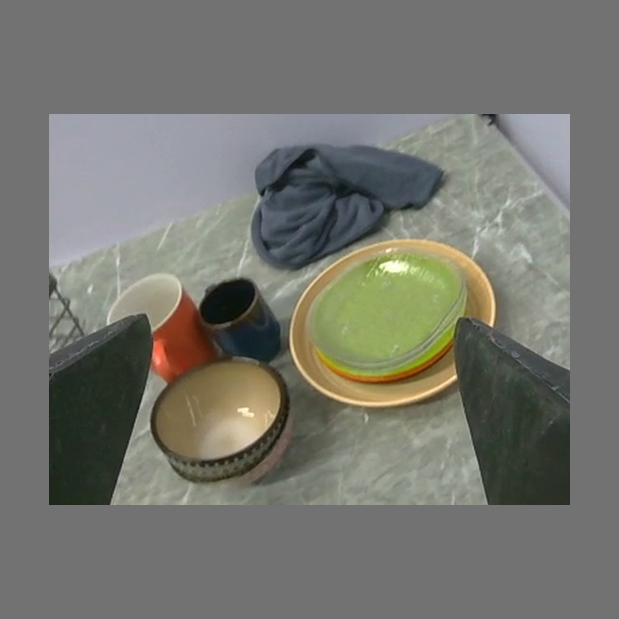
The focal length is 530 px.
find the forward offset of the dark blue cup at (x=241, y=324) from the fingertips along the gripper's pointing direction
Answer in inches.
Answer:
about 7.7 in
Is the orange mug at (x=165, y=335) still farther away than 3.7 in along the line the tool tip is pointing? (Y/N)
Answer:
Y
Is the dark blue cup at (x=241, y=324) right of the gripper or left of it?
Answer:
left
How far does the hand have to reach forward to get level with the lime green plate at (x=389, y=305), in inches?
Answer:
about 8.4 in
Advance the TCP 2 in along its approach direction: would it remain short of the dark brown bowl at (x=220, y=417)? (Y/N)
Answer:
Y
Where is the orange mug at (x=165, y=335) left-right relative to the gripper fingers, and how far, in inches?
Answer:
left by 5.4 in
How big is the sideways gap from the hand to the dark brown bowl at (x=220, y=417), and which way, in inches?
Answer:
left by 3.3 in
